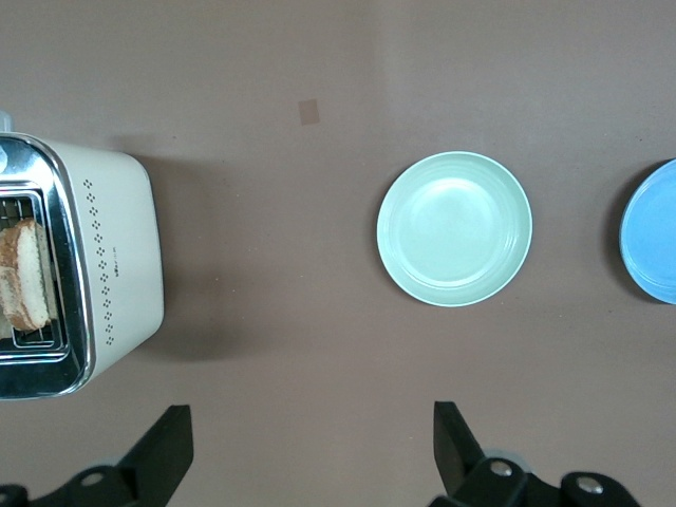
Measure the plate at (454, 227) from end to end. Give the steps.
Actual size ≈ 20.1 cm
Opposite edges: (377, 228), (531, 228)
Apparent size = 531 - 377 = 154 px
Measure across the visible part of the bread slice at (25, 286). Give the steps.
Actual size ≈ 9.8 cm
Opposite edges: (17, 224), (31, 330)
Apparent size = √((31 - 17)² + (330 - 224)²) = 107 px
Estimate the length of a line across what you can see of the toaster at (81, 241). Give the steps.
Actual size ≈ 23.8 cm
Opposite edges: (81, 147), (81, 387)
Apparent size = 387 - 147 = 240 px
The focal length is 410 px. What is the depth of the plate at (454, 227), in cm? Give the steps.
Distance from the camera = focal length · actual size / apparent size = 410 · 20.1 / 154 = 53.5 cm
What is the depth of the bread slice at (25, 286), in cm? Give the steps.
Distance from the camera = focal length · actual size / apparent size = 410 · 9.8 / 107 = 37.6 cm
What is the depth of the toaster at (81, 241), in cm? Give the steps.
Distance from the camera = focal length · actual size / apparent size = 410 · 23.8 / 240 = 40.7 cm
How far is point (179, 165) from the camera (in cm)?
53.4
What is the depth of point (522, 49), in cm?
51.0
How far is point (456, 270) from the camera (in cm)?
54.6
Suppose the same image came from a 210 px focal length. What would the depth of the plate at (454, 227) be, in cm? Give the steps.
Distance from the camera = focal length · actual size / apparent size = 210 · 20.1 / 154 = 27.4 cm
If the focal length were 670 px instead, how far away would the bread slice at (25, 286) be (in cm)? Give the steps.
Distance from the camera = focal length · actual size / apparent size = 670 · 9.8 / 107 = 61.4 cm
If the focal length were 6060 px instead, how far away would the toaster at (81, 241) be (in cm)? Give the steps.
Distance from the camera = focal length · actual size / apparent size = 6060 · 23.8 / 240 = 601.0 cm
